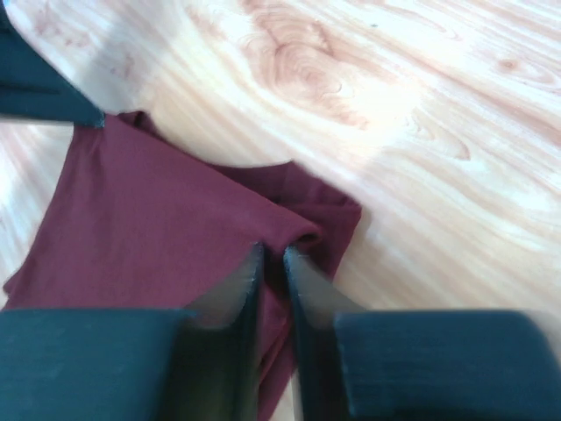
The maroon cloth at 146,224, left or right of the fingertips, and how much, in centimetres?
left 9.4 cm
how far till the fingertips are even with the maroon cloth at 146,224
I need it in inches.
approx. 2.8 in
